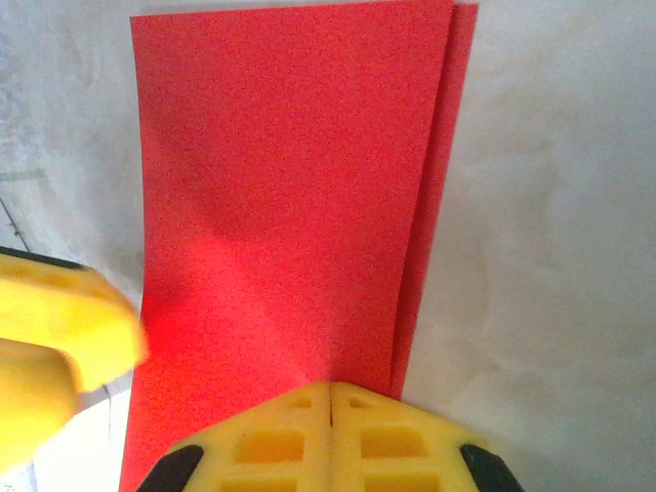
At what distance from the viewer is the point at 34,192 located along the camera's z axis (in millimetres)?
247

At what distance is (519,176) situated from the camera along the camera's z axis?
2.18 inches

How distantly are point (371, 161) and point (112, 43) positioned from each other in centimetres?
10.9

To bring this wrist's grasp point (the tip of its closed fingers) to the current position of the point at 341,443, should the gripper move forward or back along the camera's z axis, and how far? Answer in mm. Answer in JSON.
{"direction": "back", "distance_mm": 29}

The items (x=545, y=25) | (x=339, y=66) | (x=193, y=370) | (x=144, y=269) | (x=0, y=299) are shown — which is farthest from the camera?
(x=144, y=269)

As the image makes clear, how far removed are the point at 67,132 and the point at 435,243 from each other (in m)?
0.181

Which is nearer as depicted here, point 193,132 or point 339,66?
point 339,66

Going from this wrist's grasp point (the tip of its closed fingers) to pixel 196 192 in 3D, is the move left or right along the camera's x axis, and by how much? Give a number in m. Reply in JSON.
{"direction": "left", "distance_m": 0.037}

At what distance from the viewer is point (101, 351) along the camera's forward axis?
10.6 cm

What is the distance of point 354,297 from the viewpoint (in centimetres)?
8.2

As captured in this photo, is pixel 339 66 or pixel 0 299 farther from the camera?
pixel 0 299

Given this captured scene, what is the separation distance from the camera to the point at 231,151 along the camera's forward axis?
0.317 feet

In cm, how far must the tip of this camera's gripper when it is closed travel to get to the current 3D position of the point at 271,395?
2.3

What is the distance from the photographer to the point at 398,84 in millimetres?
64

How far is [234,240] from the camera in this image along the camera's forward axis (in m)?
0.104

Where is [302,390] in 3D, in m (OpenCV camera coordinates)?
(-0.005, 0.029, 0.084)

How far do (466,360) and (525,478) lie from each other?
2.1 centimetres

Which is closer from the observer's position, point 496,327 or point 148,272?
point 496,327

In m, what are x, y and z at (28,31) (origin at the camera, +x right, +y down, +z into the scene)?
(-0.136, -0.099, 0.181)

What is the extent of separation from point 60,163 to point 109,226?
0.184ft

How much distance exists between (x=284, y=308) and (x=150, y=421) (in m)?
0.104

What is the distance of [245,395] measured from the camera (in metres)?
0.117

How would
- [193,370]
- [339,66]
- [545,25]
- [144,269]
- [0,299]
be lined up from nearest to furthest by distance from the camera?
[545,25] → [339,66] → [0,299] → [193,370] → [144,269]

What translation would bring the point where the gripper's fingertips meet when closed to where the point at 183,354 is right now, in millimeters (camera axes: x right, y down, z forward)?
(-49, -1, 41)

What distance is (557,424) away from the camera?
60mm

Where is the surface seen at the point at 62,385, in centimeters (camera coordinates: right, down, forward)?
(-5.1, 2.6, 7.7)

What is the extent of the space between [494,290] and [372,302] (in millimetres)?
24
